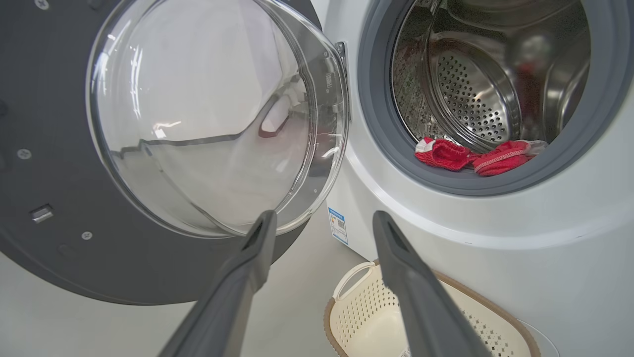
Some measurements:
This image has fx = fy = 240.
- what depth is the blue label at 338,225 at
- roughly 27.3in
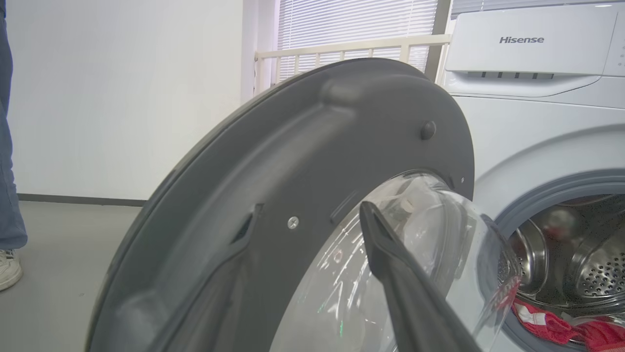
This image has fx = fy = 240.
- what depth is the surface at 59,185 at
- roughly 44.1in
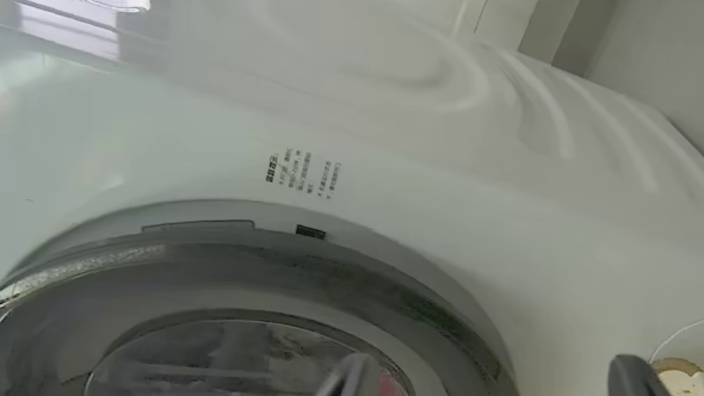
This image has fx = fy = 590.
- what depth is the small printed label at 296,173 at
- roughly 16.9in
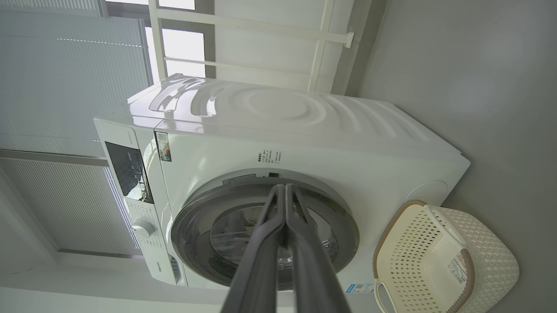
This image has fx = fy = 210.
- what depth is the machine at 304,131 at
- roughly 19.3in
